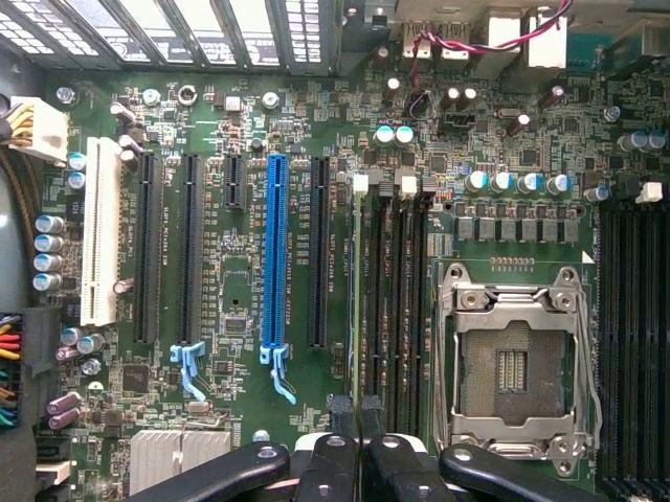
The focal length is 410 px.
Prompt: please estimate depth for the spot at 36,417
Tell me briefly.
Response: Looking through the camera, the spot at 36,417 is about 18 cm away.

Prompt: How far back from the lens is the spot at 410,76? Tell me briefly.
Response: From where the picture was taken, the spot at 410,76 is about 20 cm away.

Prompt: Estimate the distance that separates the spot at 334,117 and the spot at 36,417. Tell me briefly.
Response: The real-world distance between the spot at 334,117 and the spot at 36,417 is approximately 19 cm.

